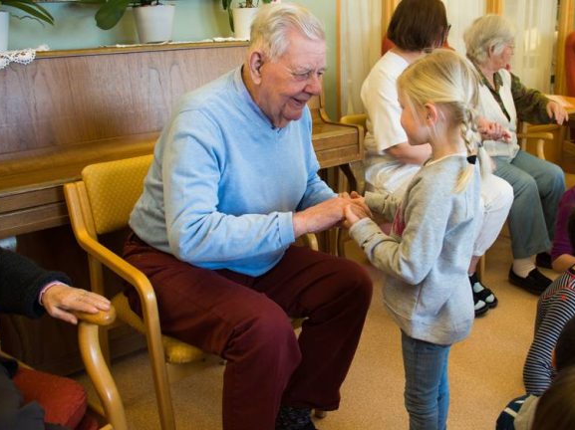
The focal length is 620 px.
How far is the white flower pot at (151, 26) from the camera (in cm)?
233.6
